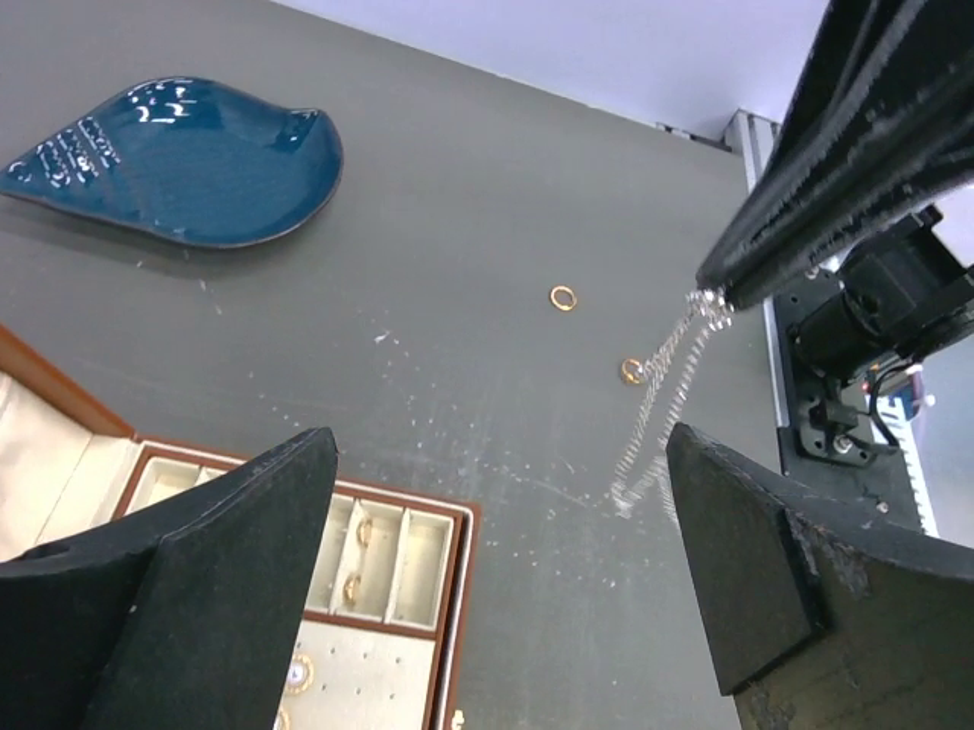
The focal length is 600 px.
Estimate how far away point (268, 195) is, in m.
0.425
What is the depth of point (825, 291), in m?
0.541
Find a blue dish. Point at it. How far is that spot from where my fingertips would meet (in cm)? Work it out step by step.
Where the fingertips would meet: pixel (498, 442), depth ≈ 14.9 cm
Blue dish: pixel (184, 160), depth ≈ 41.7 cm
Forward = object depth − fingertip depth = 41.7 − 14.9 = 26.8 cm
Right of the fingertips ≈ -22.0 cm
Down from the fingertips ≈ -16.5 cm
Total distance = √(forward² + right² + down²) = √(26.8² + (-22.0)² + (-16.5)²) = 38.4 cm
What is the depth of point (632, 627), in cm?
36.2
